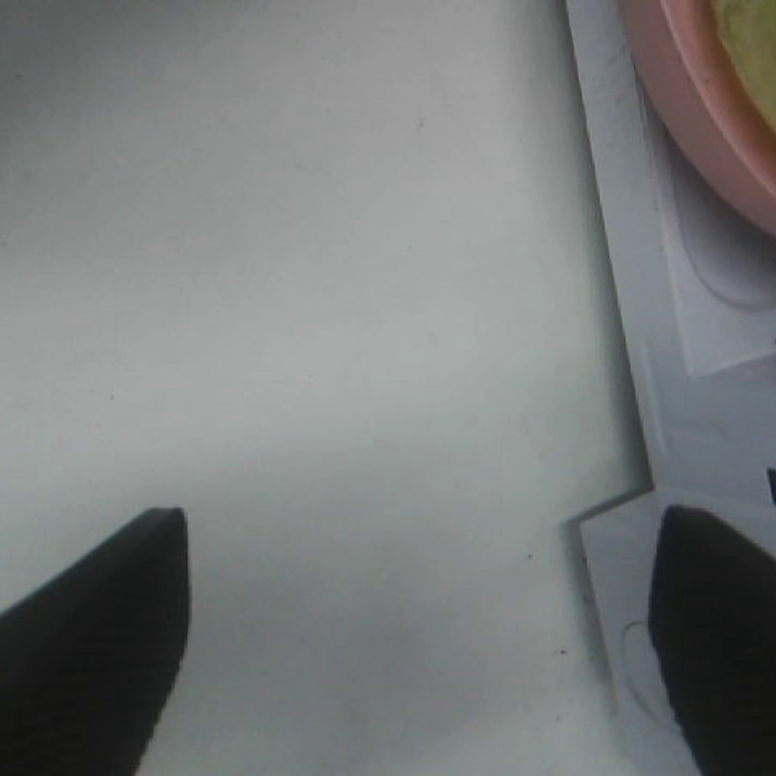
[INFO] the pink plate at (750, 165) from gripper fingertips: 6.5 inches
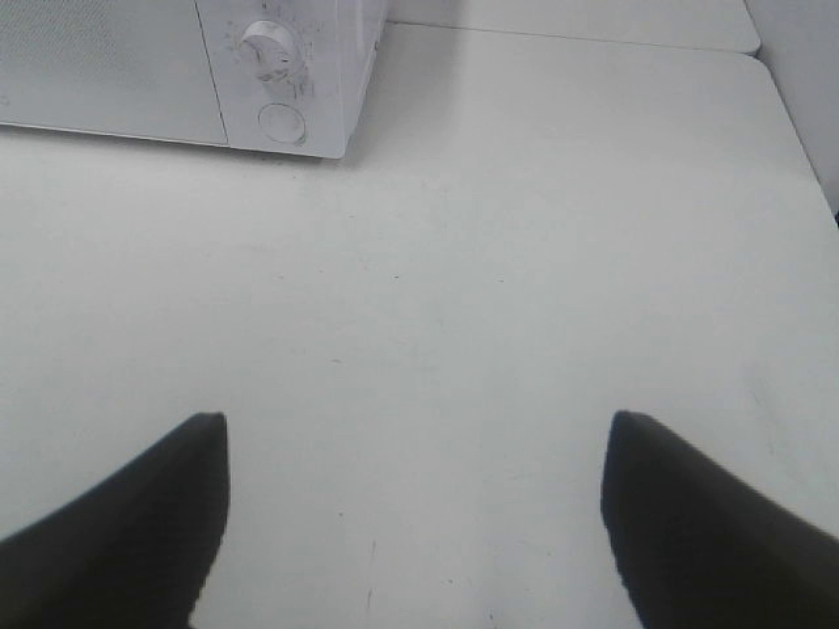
[INFO] the microwave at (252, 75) from gripper fingertips: 16.2 inches
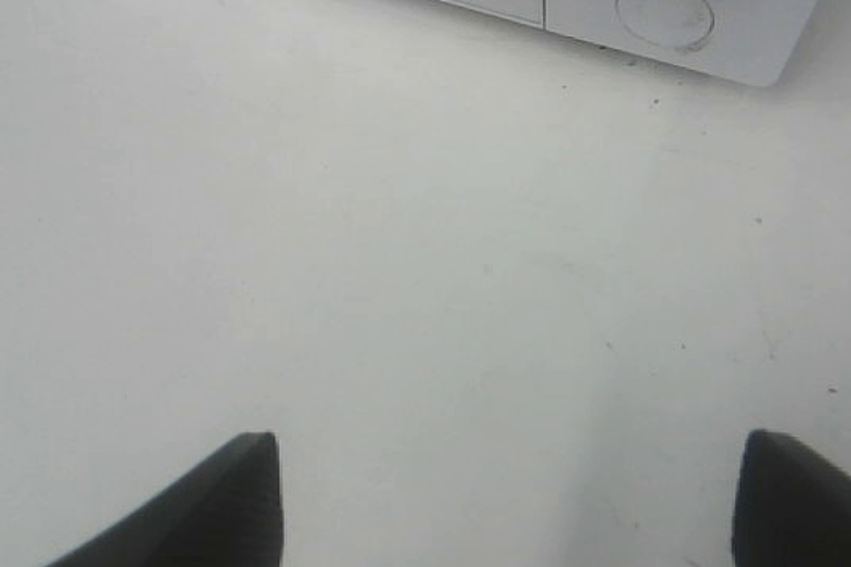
[INFO] the microwave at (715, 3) from gripper fingertips: 8.4 inches
